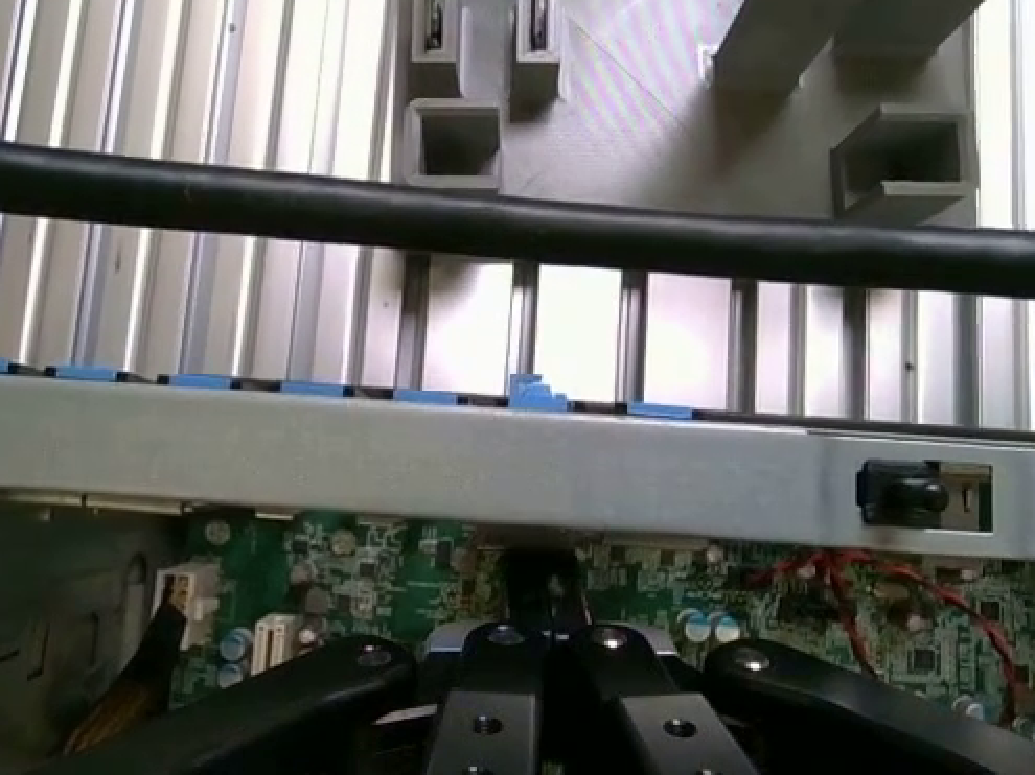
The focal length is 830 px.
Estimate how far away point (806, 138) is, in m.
0.295
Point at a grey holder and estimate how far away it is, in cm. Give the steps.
Location: (906, 163)
Opposite edges: (833, 165), (975, 165)
Span in pixels = 975 - 833 = 142 px
Actual span ≈ 4.5 cm
Distance = focal length × actual span / span in pixels = 830 × 4.5 / 142 = 26.3 cm
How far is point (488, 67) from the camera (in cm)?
29.9
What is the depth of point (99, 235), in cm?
30.2
